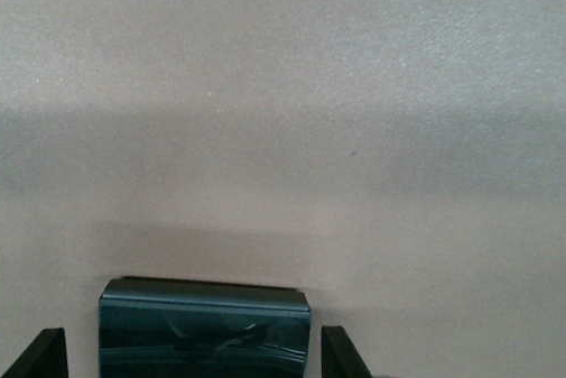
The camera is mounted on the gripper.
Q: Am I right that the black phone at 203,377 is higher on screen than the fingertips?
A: no
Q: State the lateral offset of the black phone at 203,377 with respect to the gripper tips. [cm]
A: 0.4 right
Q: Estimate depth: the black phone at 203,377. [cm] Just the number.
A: 14.1
